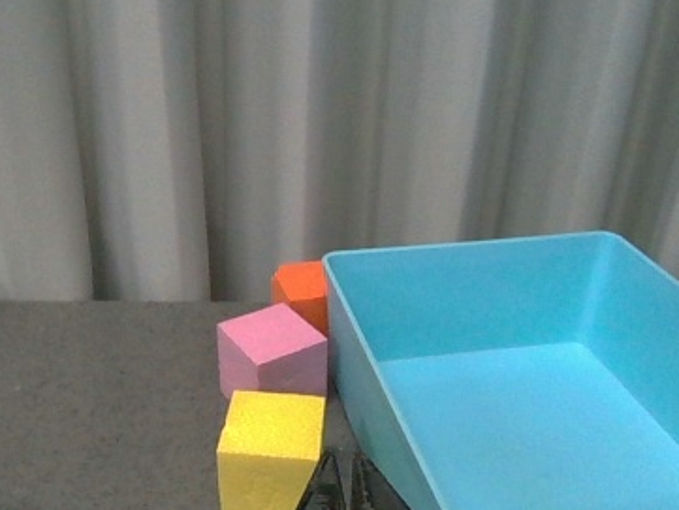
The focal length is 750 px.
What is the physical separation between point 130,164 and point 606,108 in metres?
0.399

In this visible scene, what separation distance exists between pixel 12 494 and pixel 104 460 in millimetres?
63

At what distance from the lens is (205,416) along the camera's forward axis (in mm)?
541

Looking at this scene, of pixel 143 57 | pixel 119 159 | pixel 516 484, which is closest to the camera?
pixel 516 484

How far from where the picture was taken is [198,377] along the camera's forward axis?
58.6 cm

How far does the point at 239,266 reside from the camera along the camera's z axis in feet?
2.393

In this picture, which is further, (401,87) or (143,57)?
(401,87)

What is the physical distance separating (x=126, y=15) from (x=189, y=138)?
108mm

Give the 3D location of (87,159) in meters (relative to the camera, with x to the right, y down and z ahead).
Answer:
(-0.225, -0.086, 0.655)

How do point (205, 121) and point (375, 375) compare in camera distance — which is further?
point (205, 121)

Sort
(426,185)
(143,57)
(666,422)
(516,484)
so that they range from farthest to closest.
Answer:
(426,185)
(143,57)
(666,422)
(516,484)

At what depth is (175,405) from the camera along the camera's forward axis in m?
0.551

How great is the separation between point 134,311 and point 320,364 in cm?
22.2

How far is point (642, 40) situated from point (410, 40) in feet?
0.593

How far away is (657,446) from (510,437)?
0.328 ft

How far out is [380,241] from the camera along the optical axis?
0.745 meters

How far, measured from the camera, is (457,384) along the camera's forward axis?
1.943 ft

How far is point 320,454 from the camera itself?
0.428 metres

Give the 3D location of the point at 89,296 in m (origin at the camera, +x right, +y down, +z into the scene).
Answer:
(-0.240, 0.039, 0.699)

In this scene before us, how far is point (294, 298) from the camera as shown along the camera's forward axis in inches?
23.10

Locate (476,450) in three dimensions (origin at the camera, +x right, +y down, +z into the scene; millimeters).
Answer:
(94, 136, 522)

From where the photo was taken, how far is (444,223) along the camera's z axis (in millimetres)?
690

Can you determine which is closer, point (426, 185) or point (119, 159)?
point (119, 159)
